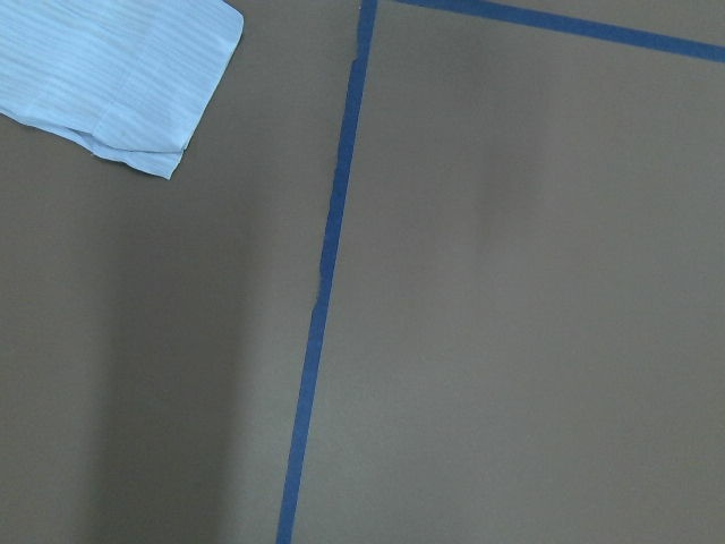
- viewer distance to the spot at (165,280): 0.333m
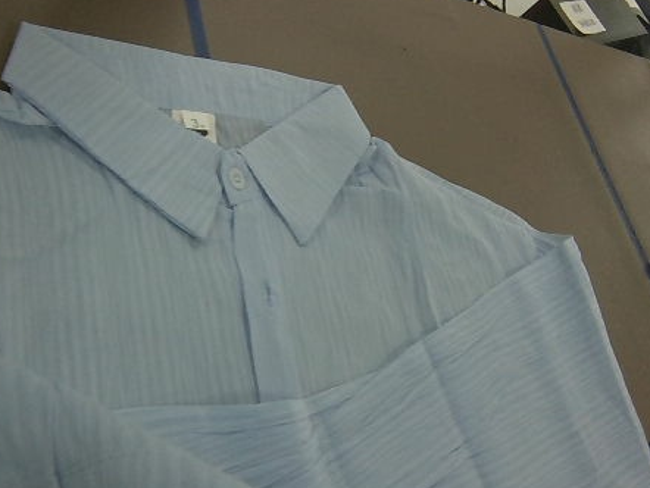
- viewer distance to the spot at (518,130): 0.575m
